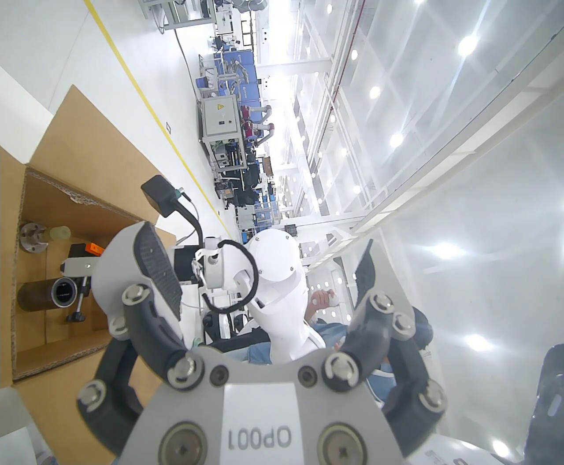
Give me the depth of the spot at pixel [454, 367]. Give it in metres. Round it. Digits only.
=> 2.9
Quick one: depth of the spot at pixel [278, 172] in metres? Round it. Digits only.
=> 6.5
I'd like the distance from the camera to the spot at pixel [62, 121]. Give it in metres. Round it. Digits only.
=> 0.3
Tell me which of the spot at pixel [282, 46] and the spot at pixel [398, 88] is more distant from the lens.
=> spot at pixel [282, 46]
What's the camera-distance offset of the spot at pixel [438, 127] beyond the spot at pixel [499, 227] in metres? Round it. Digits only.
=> 0.5
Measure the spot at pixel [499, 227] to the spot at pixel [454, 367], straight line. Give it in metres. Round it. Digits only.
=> 2.2
